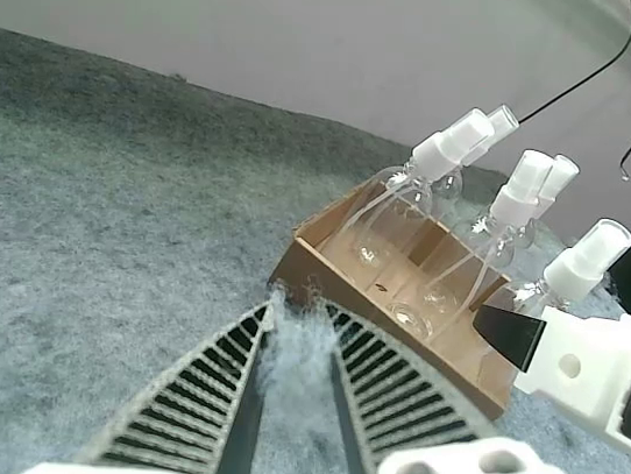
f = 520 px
The distance from the camera to point (338,133) comes out to fifty-eight centimetres.
Out of point (151,63) and the box @ (323,264), closest to the camera is the box @ (323,264).
The direct distance between point (307,267) and the box @ (323,264) works out to one centimetre.
The distance from the camera to point (434,342) is thirty-seven centimetres.
Of point (307,267) and point (460,209), the one with the larger depth is point (460,209).
The estimated depth of point (75,224) from the camera is twenty-nine centimetres.
The real-world distance between point (460,209) and point (75,224) is approximately forty-three centimetres.
